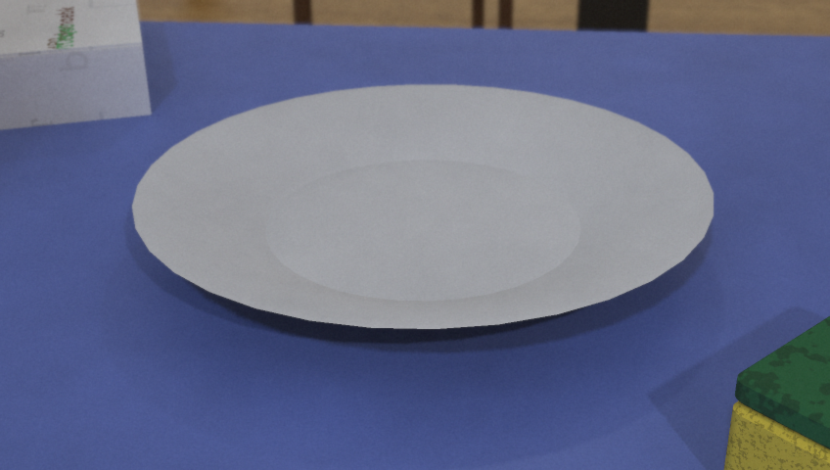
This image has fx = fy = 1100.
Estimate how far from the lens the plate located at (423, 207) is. 13.0 in
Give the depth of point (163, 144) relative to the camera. 15.3 in
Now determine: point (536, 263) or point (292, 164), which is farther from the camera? point (292, 164)
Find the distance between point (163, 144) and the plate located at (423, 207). 4.3 in
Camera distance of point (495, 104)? 14.9 in
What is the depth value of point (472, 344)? 10.7 in
